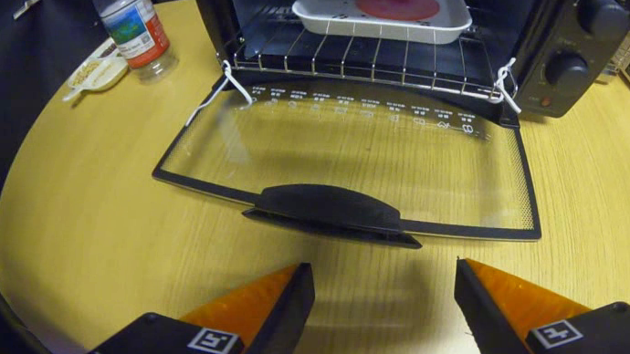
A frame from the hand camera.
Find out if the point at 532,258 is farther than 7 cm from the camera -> yes
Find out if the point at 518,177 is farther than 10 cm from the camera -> yes
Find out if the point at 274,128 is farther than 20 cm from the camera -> yes
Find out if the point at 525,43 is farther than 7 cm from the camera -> yes
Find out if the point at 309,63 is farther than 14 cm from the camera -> yes
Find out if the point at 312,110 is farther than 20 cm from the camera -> yes
